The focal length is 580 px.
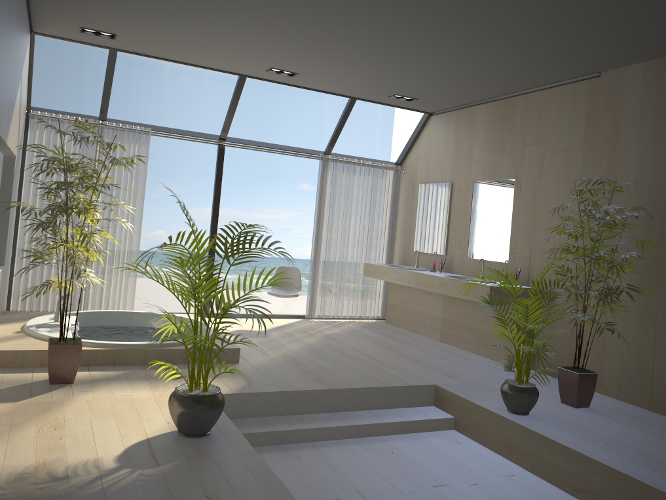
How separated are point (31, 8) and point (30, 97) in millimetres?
1359

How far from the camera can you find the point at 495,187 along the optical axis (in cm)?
619

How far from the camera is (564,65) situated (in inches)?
195

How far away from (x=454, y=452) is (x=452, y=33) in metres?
3.06

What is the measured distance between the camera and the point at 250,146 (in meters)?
6.85

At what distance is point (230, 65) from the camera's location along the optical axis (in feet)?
19.3

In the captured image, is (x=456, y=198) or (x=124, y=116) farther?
(x=124, y=116)

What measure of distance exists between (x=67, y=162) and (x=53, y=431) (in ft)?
5.56

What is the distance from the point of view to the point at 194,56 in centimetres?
565

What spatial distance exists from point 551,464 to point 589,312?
1827 millimetres

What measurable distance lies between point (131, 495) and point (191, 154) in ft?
49.7

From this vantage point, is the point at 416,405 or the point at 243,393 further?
the point at 416,405

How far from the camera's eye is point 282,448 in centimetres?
380

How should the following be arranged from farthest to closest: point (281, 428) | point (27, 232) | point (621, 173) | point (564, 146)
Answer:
point (27, 232) > point (564, 146) > point (621, 173) > point (281, 428)

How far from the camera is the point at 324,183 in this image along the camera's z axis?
735 centimetres

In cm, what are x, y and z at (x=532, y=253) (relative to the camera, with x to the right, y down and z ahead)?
(195, 3, 566)

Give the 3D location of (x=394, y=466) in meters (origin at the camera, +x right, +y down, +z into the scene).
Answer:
(0.38, 1.34, 3.68)

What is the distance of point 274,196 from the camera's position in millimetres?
17479

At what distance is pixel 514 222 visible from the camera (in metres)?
5.90

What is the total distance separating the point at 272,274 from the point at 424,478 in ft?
46.7

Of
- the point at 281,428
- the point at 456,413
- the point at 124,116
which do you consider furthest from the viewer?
the point at 124,116

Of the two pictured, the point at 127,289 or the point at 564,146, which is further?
the point at 127,289

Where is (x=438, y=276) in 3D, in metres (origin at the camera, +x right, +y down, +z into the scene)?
(1.11, 0.27, 6.12)
